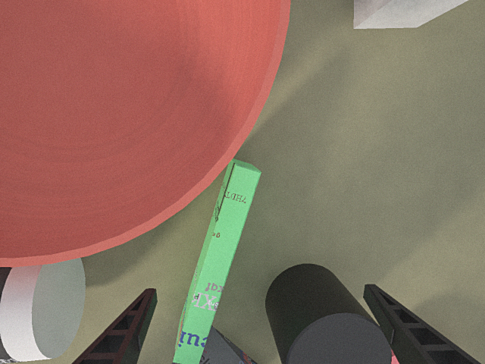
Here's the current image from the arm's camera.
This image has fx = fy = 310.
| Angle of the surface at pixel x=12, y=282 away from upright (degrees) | 46° |
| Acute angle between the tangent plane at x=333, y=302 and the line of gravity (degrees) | 0° |
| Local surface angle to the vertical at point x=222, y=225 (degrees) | 90° |
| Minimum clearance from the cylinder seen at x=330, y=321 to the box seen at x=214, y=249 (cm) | 4.0 cm |
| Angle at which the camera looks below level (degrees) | 80° |
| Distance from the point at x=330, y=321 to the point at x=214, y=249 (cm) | 7.2 cm |
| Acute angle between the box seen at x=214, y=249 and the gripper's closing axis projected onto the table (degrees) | 72° |
